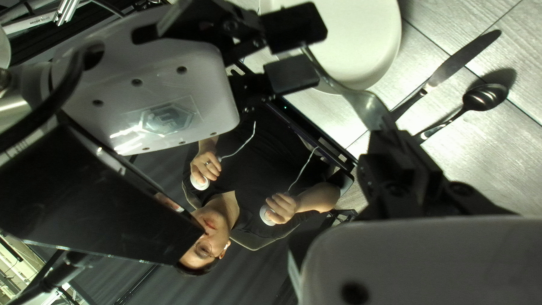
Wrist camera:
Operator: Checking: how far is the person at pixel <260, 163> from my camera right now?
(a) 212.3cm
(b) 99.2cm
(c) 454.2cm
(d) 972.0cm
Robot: b
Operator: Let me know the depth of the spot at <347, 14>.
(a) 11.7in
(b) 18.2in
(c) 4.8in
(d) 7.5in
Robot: b
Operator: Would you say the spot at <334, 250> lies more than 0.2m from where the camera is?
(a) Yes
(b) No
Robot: b
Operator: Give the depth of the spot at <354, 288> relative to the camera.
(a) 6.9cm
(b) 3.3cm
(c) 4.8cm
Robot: a
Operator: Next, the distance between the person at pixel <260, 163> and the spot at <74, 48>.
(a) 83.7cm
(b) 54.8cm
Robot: a
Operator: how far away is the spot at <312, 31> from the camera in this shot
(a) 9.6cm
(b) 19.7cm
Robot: b
